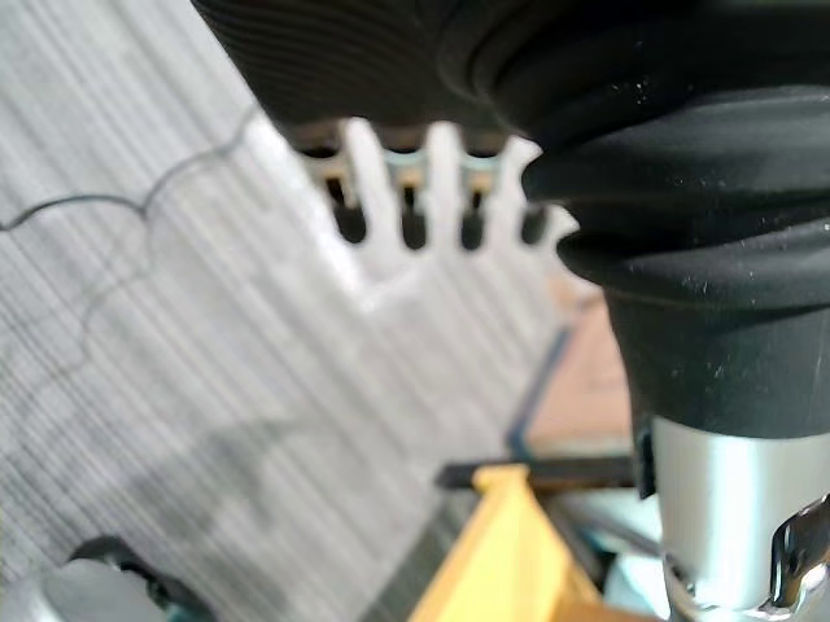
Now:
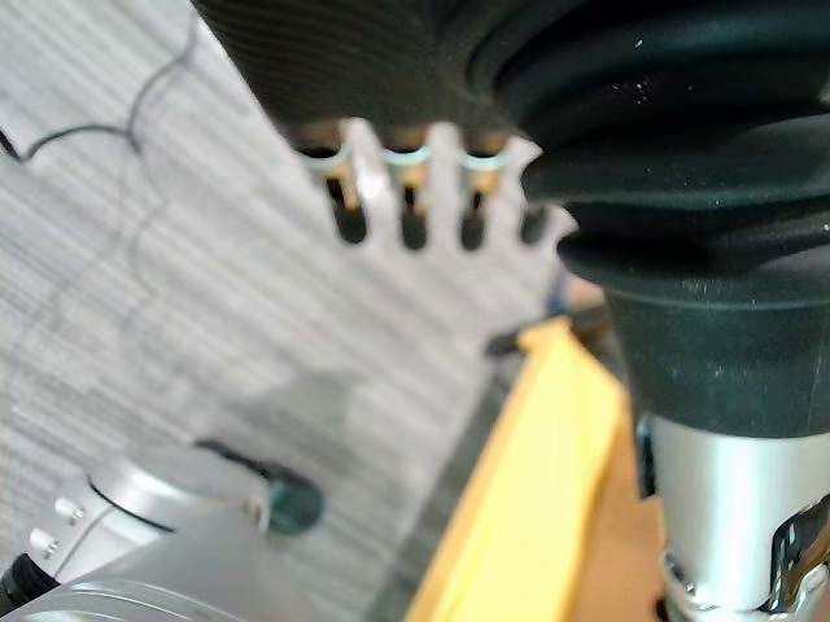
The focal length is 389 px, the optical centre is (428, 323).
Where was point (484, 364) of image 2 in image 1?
[434, 495]
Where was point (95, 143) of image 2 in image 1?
[112, 207]
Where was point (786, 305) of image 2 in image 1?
on the gripper
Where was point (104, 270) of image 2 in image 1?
[71, 326]
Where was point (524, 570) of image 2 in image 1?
out of view
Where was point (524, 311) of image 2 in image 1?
[485, 444]
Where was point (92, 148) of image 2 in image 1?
[108, 211]
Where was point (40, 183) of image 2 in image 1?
[43, 234]
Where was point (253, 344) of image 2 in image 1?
[198, 432]
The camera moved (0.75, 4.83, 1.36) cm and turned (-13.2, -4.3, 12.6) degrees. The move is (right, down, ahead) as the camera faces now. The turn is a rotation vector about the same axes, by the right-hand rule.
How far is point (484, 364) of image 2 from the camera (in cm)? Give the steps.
Match in image 1: (434, 495)
Lens distortion: small
With the camera's turn undone = (434, 495) rotated by (13.2, 4.3, -12.6) degrees = (487, 390)
Parallax in y = 390 - 364 = 26 px
Pixels from centre = 390 - 323 = 67 px
Depth = (focal length * move down - pixels from centre * move ahead) / parallax = (389 * 4.83 - 67 * 1.36) / 26 = (1878.87 - 91.12) / 26 = 1787.75 / 26 = 68.8 cm
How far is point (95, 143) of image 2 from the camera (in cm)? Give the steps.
Match in image 1: (112, 207)
Lens distortion: small
With the camera's turn undone = (112, 207) rotated by (13.2, 4.3, -12.6) degrees = (109, 185)
Parallax in y = 185 - 143 = 42 px
Pixels from centre = 185 - 323 = -138 px
Depth = (focal length * move down - pixels from centre * move ahead) / parallax = (389 * 4.83 - (-138) * 1.36) / 42 = (1878.87 - (-187.68)) / 42 = 2066.55 / 42 = 49.2 cm
